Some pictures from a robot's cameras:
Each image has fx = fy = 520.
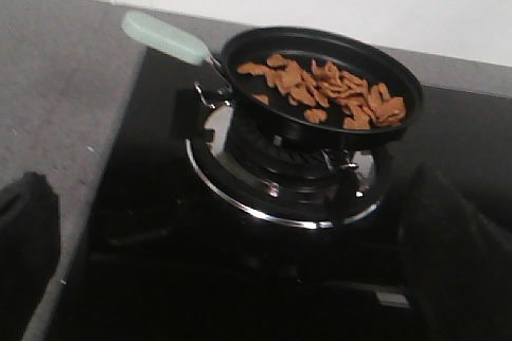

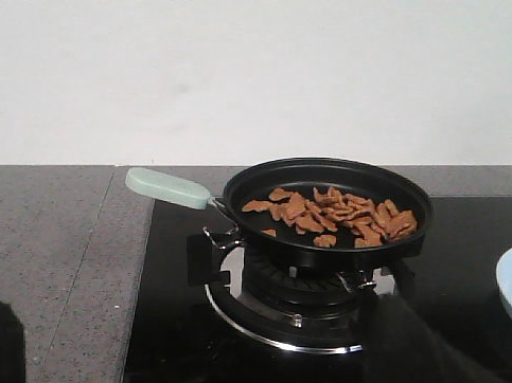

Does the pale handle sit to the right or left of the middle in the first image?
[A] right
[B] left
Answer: B
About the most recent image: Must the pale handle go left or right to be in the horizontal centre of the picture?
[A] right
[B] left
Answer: A
